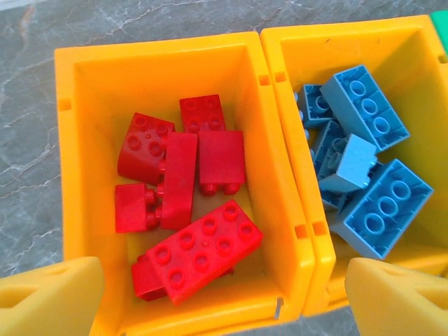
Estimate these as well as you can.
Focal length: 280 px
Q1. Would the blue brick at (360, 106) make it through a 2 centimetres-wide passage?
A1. No.

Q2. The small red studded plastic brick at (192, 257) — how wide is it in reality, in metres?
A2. Around 0.034 metres.

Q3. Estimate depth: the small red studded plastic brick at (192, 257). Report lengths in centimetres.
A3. Around 16.1 centimetres.

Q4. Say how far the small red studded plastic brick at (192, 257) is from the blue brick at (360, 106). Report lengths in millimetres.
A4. Around 155 millimetres.

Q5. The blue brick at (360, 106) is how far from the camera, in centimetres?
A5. Around 19.6 centimetres.

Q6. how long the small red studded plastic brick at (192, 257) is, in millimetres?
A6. Around 63 millimetres.

